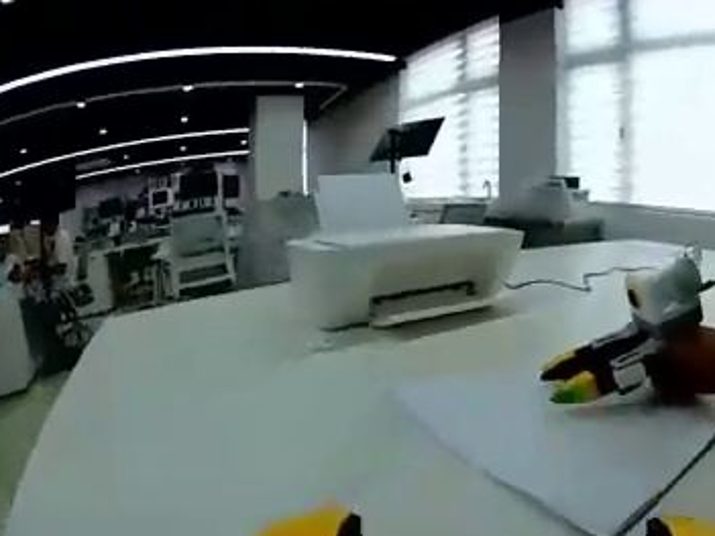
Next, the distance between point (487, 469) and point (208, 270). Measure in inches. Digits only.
120.2
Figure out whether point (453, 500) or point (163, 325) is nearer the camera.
point (453, 500)
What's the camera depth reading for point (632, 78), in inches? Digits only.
89.0
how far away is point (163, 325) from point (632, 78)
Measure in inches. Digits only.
116.2
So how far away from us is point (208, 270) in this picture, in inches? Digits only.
121.9
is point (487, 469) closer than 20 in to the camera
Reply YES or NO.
YES
